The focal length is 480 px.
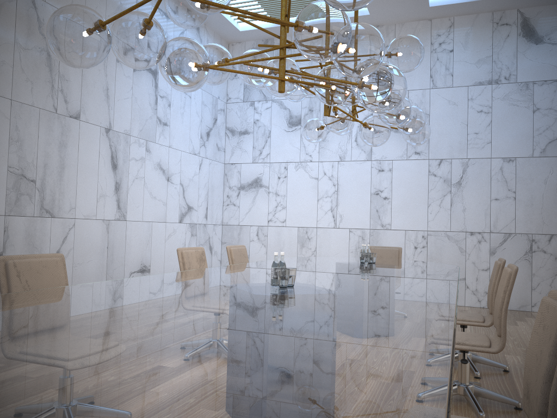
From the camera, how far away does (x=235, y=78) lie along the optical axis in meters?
9.88

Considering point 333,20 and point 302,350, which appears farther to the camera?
point 333,20

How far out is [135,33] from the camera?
2.35 meters

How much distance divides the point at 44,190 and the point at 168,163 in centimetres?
259

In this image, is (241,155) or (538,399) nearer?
(538,399)

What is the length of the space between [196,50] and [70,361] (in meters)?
1.85

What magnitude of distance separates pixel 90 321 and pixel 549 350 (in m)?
1.56

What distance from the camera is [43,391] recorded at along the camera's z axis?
1.03m

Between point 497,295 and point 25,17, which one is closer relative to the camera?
point 497,295

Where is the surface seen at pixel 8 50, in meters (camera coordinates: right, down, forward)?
(-2.89, -1.70, 5.16)

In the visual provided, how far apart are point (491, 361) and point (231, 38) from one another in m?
7.77

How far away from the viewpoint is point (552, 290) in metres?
1.88

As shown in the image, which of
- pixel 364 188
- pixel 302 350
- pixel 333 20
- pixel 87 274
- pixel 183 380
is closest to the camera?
pixel 183 380

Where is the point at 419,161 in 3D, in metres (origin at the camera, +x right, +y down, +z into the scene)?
(2.49, -0.83, 8.50)

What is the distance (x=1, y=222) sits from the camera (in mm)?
5115

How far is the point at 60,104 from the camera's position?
19.1 feet

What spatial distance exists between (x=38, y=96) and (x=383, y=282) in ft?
14.6

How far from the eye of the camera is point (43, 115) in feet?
18.4

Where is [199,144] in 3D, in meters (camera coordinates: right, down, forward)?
(-1.46, -1.19, 8.92)

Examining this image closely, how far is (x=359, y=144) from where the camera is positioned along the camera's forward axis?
8891 millimetres

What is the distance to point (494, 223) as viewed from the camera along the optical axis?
8.02 meters

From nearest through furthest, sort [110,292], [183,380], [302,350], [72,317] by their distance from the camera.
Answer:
1. [183,380]
2. [302,350]
3. [72,317]
4. [110,292]

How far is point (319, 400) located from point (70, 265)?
569cm
